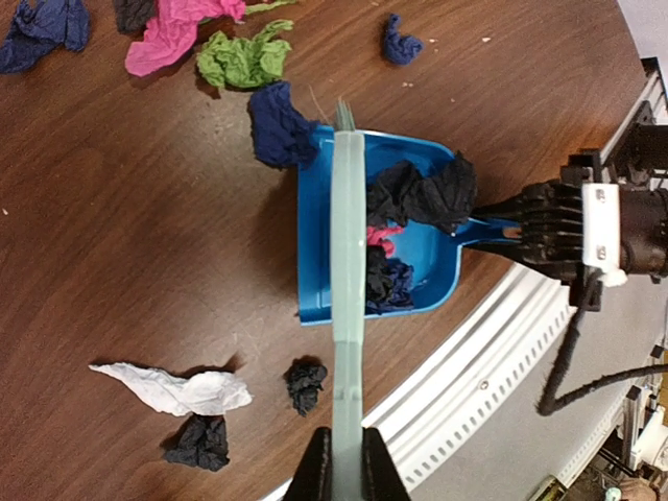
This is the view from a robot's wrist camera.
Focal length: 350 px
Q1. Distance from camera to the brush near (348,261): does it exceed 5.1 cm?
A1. yes

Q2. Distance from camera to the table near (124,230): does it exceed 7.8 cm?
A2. yes

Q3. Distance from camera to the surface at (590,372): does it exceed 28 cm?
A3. yes

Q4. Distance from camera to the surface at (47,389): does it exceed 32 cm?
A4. no

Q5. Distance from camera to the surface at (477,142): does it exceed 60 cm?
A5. no

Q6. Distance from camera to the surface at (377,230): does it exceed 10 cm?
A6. yes

